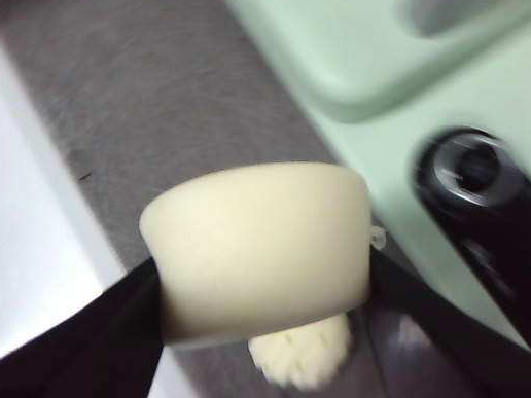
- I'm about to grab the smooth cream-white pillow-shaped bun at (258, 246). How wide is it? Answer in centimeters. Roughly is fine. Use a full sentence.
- The true width of the smooth cream-white pillow-shaped bun at (258, 246) is 3 cm.
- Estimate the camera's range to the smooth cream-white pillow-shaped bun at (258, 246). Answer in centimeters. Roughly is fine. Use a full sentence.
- The camera sees the smooth cream-white pillow-shaped bun at (258, 246) at a depth of 9 cm.
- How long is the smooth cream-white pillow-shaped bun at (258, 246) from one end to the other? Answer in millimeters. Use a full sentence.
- In the real world, the longest dimension of the smooth cream-white pillow-shaped bun at (258, 246) is about 49 mm.
